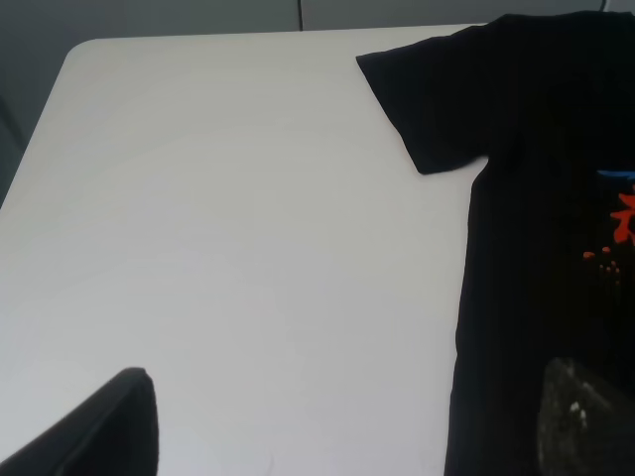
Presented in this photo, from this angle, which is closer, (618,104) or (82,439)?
(82,439)

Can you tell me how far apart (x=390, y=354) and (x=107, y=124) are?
350 millimetres

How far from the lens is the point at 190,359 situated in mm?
427

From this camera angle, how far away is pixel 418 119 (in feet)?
1.863

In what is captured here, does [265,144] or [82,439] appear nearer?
[82,439]

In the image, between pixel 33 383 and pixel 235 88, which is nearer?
pixel 33 383

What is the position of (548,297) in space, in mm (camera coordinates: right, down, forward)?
(159, 39, 427)

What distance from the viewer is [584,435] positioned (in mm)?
104

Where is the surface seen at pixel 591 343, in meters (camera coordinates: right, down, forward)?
(0.179, 0.068, 0.404)

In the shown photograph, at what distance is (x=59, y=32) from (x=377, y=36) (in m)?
0.398

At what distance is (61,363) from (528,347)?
322 millimetres

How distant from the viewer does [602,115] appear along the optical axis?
1.746 ft

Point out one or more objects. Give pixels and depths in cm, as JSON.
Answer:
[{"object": "shirt", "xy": [531, 218], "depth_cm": 46.9}]

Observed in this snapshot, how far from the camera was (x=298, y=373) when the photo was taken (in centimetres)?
42.1

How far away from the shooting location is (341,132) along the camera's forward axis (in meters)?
0.578

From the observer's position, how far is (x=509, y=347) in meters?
0.409

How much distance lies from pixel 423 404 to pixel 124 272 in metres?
0.247

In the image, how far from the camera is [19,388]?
0.414 meters
